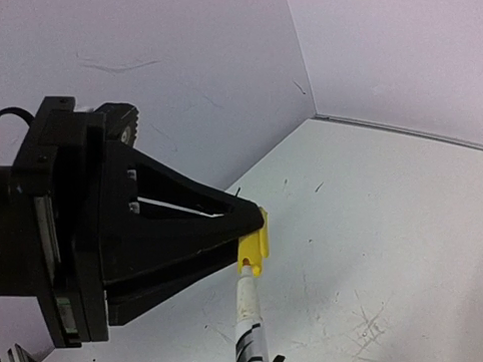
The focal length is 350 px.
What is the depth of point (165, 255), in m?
0.129
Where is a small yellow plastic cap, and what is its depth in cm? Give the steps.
Location: (255, 250)
Edge pixels: (238, 242), (268, 242)
Size in the image = 268 - 238 = 30 px
Actual size ≈ 1.5 cm
Distance = focal length · actual size / size in the image = 350 · 1.5 / 30 = 17.5 cm
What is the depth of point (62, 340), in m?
0.132
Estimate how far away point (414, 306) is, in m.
0.336
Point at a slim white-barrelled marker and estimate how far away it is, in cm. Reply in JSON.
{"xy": [249, 339], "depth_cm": 10.2}
